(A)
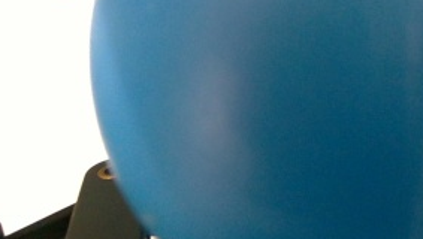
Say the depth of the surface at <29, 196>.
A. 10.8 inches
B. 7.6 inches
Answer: B
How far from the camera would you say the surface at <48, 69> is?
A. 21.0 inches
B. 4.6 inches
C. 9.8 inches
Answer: C
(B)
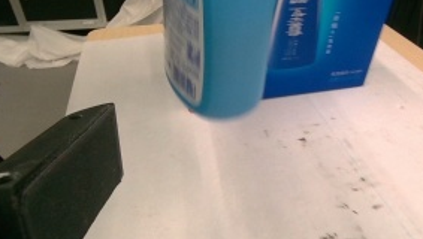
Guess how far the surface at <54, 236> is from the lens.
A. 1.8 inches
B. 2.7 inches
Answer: B
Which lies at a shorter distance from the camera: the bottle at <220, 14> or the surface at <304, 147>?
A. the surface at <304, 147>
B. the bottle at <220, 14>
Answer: B
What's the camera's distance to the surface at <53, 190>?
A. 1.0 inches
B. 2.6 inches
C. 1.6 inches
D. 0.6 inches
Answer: B
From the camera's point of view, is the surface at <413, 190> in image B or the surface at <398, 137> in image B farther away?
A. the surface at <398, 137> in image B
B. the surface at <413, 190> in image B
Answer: A
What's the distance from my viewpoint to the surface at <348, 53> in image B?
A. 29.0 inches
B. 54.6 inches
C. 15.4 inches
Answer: C
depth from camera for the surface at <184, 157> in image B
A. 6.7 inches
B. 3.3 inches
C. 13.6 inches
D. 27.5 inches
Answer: C
